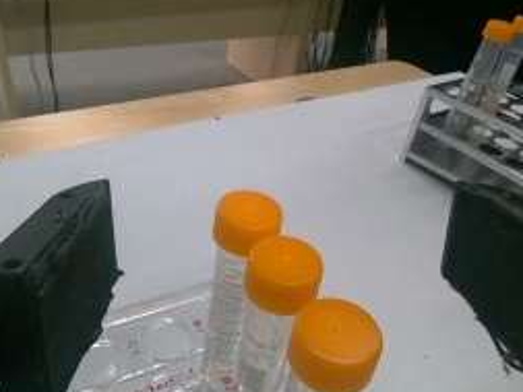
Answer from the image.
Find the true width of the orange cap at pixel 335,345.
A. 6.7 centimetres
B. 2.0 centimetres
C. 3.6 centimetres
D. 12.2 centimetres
B. 2.0 centimetres
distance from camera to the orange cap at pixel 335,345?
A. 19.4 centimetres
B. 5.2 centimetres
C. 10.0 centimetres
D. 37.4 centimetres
C. 10.0 centimetres
